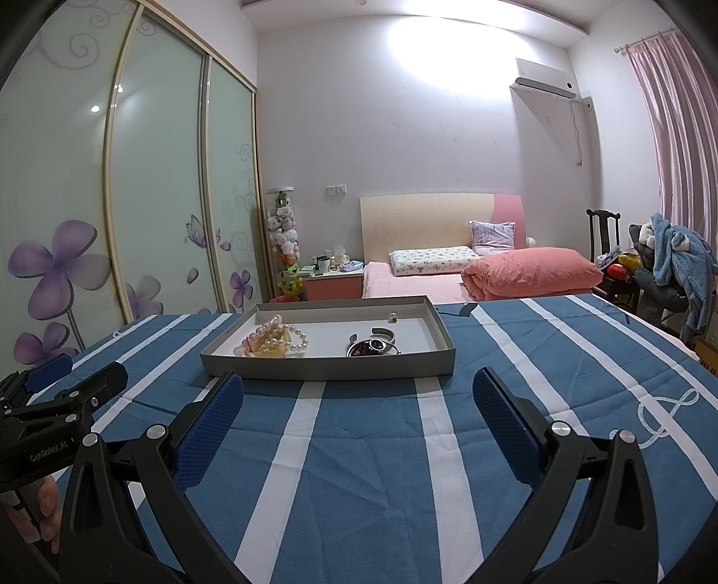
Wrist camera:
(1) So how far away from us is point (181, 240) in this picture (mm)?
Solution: roughly 1283 mm
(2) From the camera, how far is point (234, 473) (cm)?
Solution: roughly 18.1 cm
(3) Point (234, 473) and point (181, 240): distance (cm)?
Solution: roughly 146.8 cm
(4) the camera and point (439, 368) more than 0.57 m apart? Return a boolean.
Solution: false
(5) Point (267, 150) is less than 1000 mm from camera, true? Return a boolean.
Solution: false
